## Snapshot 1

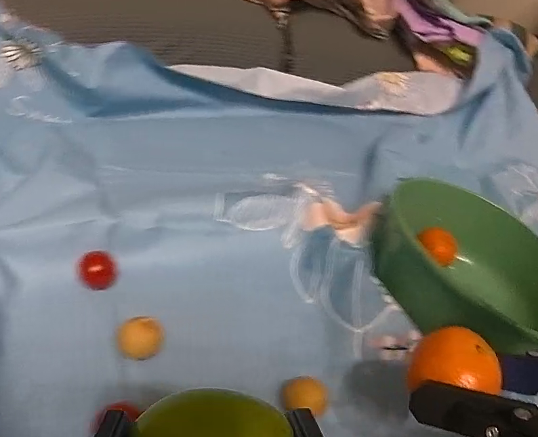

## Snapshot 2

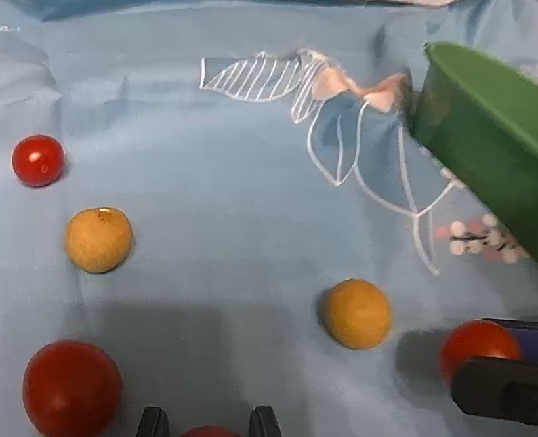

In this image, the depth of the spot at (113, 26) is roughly 0.373m.
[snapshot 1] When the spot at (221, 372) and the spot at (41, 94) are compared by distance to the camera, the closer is the spot at (221, 372).
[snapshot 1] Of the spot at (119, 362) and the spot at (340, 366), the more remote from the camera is the spot at (340, 366).
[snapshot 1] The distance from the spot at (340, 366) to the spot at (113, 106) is 0.433m.
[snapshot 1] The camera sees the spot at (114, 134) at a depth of 0.473m.
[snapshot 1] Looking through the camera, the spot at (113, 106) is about 0.514m away.
